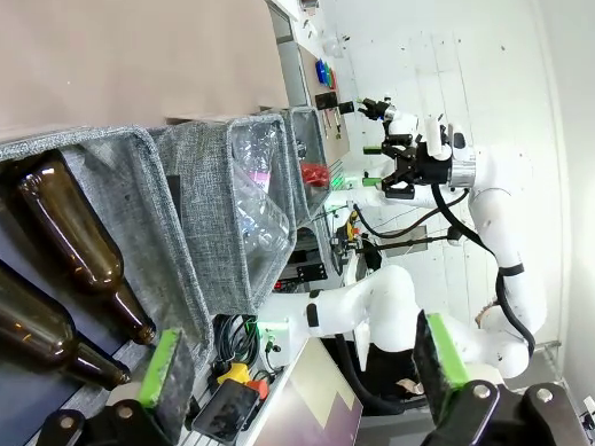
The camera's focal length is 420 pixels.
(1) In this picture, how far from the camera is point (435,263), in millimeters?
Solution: 3545 mm.
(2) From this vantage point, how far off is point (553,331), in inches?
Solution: Roughly 141.0 in.
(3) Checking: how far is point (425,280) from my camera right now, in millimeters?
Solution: 3627 mm, roughly.
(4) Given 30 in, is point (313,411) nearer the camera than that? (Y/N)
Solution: N
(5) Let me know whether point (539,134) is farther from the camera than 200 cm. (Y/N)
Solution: Y
